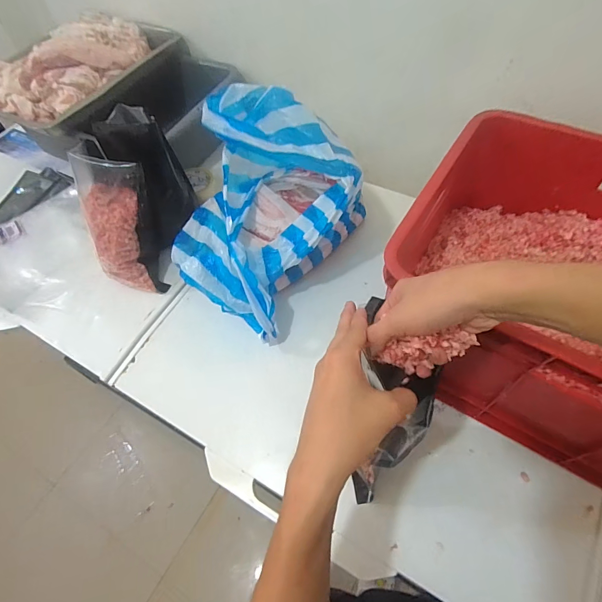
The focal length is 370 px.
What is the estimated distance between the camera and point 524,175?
58.6 cm

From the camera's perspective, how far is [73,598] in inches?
55.33

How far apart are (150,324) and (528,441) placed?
652mm

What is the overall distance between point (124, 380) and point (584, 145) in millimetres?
798

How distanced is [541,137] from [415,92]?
1.270ft

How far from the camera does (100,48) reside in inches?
31.88

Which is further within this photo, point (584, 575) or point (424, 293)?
point (584, 575)

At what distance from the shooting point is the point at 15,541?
4.878 ft

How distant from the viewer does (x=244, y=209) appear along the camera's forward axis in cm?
65.2

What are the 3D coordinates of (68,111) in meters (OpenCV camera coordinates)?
(-0.478, -0.389, 0.763)

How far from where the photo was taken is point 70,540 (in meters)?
1.497

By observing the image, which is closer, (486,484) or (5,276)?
(486,484)

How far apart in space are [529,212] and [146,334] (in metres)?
0.708

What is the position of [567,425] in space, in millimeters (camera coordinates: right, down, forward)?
(322, 151, 448)

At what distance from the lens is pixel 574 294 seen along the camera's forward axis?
0.250 metres

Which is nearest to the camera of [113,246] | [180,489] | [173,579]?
[113,246]

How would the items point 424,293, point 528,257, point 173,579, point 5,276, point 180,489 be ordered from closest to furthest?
1. point 424,293
2. point 528,257
3. point 5,276
4. point 173,579
5. point 180,489

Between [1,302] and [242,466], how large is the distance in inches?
23.38

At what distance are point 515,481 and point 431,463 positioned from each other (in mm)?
114

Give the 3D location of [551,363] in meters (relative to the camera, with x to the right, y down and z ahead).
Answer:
(0.252, 0.063, 0.375)

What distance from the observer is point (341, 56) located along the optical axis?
2.729 ft

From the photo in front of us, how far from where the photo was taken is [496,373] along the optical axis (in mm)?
459

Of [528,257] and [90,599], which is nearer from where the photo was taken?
[528,257]
